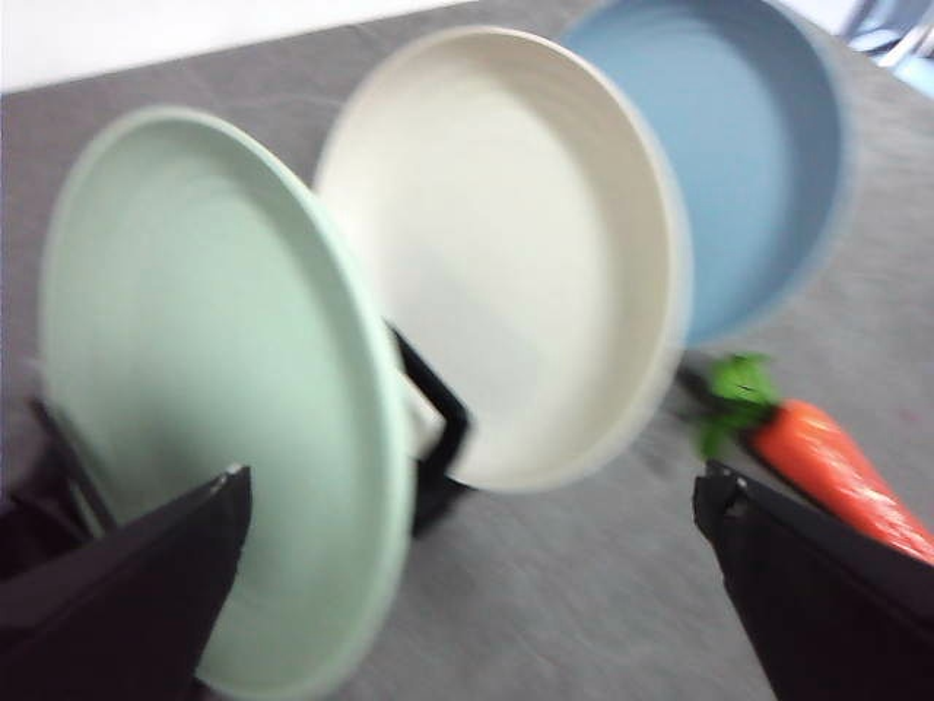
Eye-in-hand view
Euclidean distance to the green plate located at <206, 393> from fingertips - 157 millimetres
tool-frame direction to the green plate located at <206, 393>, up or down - down
